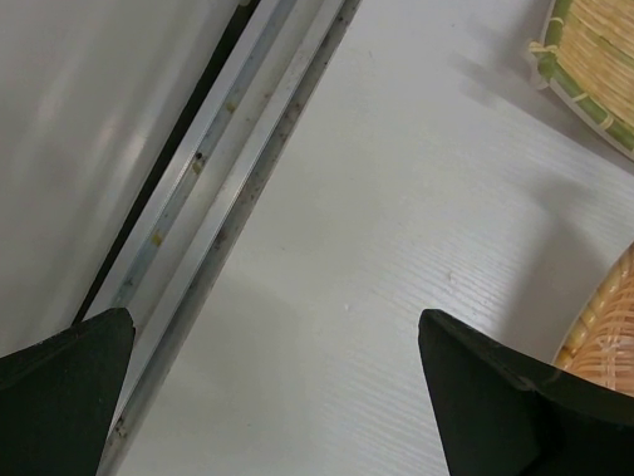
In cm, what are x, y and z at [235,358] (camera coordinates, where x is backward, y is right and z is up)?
(-23.3, -4.0, -5.8)

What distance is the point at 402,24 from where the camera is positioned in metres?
0.26

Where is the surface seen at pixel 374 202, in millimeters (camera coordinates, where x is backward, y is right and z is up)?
(-248, 29, 17)

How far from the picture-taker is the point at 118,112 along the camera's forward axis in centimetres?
28.1

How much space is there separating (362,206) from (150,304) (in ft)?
0.41

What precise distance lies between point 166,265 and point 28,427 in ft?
0.62

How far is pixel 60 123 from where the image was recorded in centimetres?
26.2

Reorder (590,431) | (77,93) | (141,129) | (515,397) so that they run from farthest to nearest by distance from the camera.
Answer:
(141,129) → (77,93) → (515,397) → (590,431)

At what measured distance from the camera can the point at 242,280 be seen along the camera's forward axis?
0.782ft

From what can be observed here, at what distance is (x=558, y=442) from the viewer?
0.240ft

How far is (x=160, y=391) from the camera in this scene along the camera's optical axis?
0.23 meters

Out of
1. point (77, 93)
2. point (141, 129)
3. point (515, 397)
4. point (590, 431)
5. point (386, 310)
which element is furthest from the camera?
point (141, 129)

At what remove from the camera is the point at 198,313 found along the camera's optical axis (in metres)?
0.23

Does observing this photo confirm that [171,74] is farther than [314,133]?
Yes

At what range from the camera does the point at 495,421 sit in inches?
3.71

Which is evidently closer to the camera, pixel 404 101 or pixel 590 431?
pixel 590 431

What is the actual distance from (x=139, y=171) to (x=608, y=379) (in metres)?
0.28

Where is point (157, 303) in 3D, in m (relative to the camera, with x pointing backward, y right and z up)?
(-0.254, -0.084, -0.034)

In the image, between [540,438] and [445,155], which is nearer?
[540,438]

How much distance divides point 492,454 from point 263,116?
21.7 centimetres

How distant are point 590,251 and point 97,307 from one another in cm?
26.9

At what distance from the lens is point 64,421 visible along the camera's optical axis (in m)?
0.10

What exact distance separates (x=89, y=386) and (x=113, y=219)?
0.629 ft
